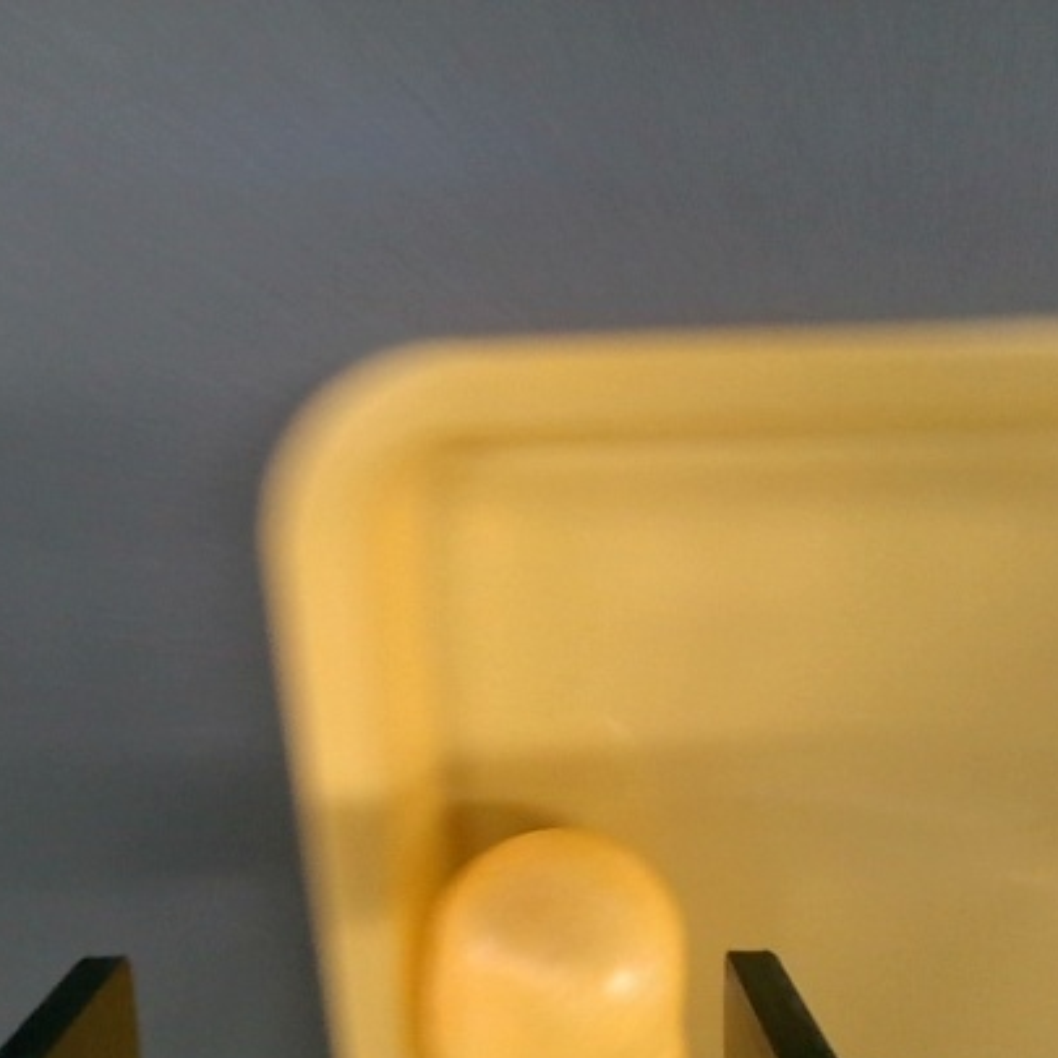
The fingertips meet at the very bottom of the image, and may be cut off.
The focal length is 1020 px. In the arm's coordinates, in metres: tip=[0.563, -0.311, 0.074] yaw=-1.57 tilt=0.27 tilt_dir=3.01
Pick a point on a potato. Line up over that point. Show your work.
Potato: pixel (555, 1004)
Going straight down, the gripper lands at: (462, 800)
Error right in the picture ≈ 0.021 m
Error up in the picture ≈ -0.023 m
Picture right, in the arm's axes = (cos(yaw), sin(yaw)) = (cos(-1.57), sin(-1.57)) = (0.001, -1.000)
Picture up, in the arm's axes = (-sin(yaw), cos(yaw)) = (1.000, 0.001)
Move = error right · picture right + error up · picture up = 0.021 · (0.001, -1.000) + (-0.023) · (1.000, 0.001) = (-0.023, -0.021) m
Goal = tip + move = (0.563, -0.311) + (-0.023, -0.021) = (0.540, -0.332) m
Distance to move = √((-0.023)² + (-0.021)²) = 0.031 m
Lined up to begin with (within 0.02 m)? 0.031 ≥ 0.02, so no
